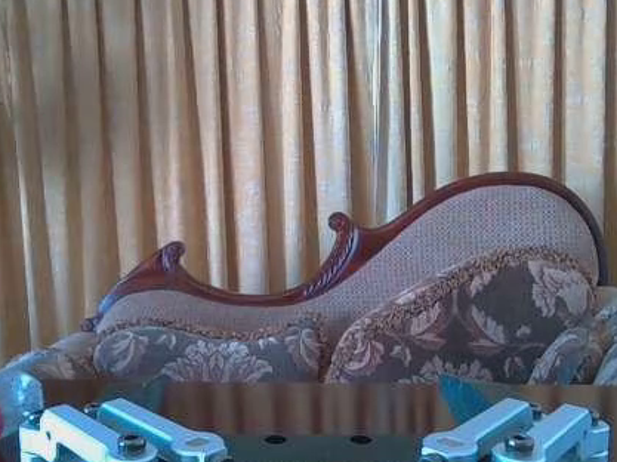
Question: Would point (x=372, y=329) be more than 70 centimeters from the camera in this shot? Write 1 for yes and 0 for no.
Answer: 1

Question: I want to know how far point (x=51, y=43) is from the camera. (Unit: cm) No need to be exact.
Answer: 247

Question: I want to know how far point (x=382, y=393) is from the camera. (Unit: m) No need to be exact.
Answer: 0.66

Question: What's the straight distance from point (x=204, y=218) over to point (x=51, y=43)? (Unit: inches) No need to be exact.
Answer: 40

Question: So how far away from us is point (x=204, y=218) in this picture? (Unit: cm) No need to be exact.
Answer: 248

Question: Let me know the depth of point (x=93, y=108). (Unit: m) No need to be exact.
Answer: 2.48

